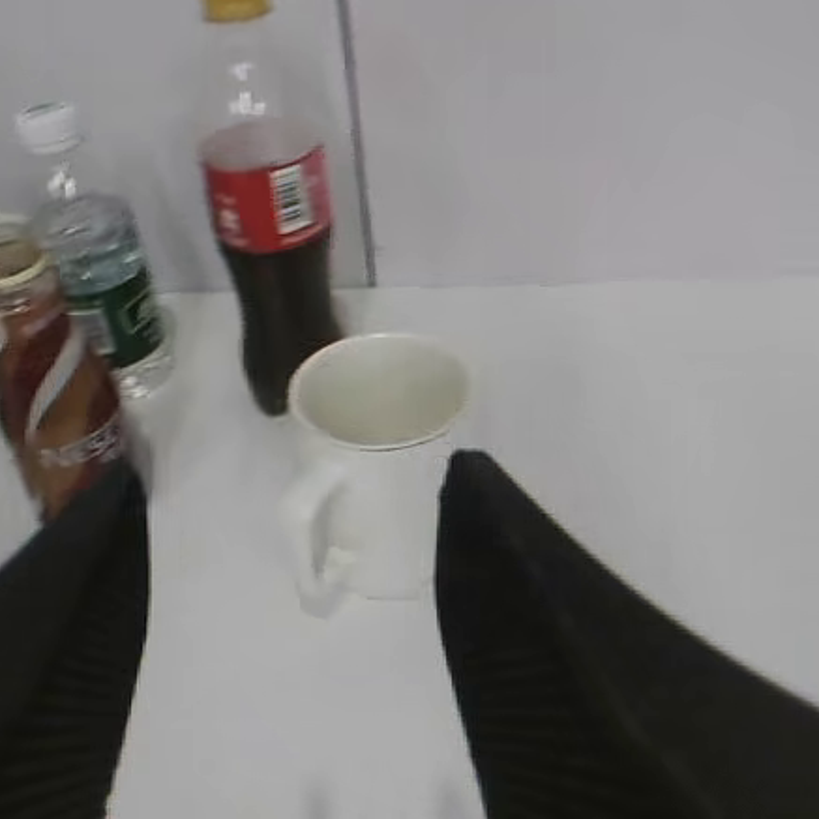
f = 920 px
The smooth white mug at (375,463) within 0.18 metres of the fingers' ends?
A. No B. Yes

A. No

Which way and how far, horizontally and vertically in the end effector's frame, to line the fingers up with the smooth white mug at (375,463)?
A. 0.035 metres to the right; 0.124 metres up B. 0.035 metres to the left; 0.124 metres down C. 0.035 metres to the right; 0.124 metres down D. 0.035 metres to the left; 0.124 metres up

C. 0.035 metres to the right; 0.124 metres down

